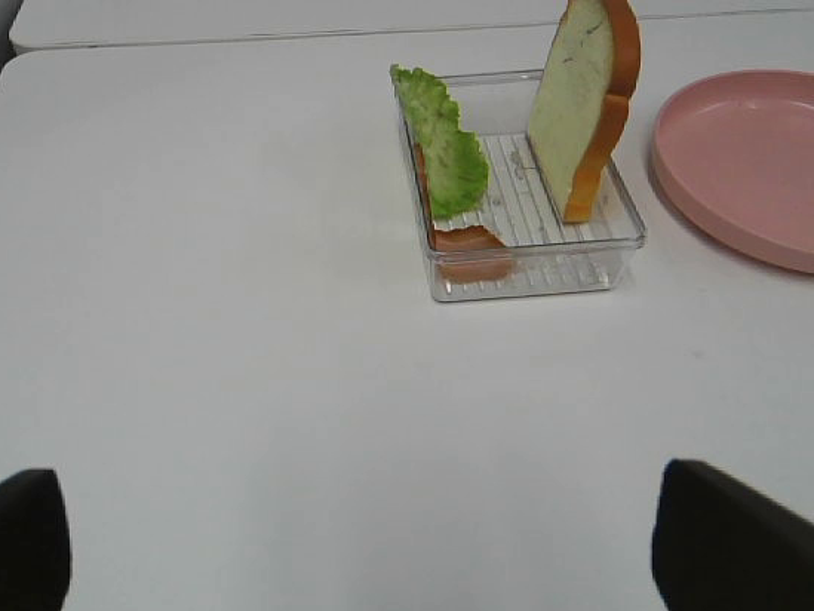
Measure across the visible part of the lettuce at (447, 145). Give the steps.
Actual size ≈ 10.2 cm
Endpoints: (426, 70), (466, 210)
Apparent size = √((466 − 426)² + (210 − 70)²) = 146 px
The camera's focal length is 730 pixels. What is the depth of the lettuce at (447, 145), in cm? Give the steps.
Depth = focal length × actual size ÷ apparent size = 730 × 10.2 ÷ 146 = 51.0 cm
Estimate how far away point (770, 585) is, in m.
0.09
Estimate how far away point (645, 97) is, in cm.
61.6
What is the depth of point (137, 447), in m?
0.41
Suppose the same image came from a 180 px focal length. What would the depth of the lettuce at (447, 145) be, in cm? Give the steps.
Depth = focal length × actual size ÷ apparent size = 180 × 10.2 ÷ 146 = 12.6 cm
